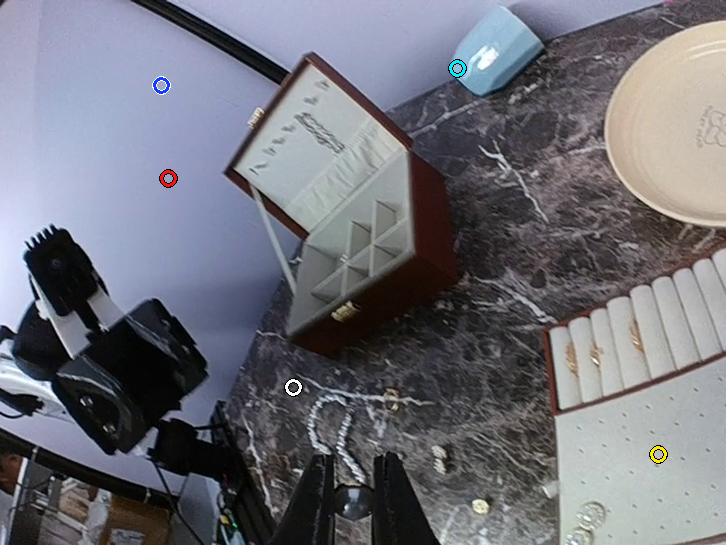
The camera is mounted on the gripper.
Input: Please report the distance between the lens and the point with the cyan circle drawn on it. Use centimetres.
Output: 43.1
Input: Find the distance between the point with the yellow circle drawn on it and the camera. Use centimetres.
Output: 14.2
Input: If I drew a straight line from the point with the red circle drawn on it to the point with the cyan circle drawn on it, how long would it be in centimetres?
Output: 59.9
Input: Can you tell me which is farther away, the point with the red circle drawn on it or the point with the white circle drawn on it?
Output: point with the red circle drawn on it
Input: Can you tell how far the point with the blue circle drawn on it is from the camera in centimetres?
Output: 70.5
